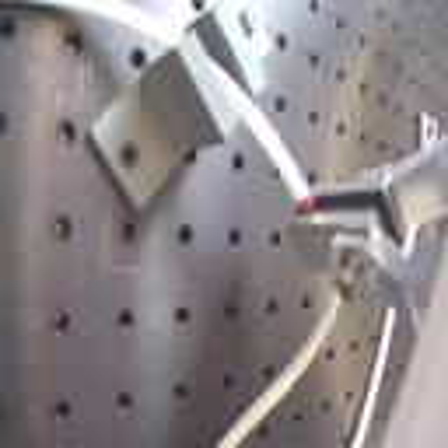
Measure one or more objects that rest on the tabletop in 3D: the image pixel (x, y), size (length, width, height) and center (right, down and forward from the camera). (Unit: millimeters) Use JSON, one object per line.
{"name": "gray metal bracket", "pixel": [176, 106], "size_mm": [36, 29, 29], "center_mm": [-22, -25, 124]}

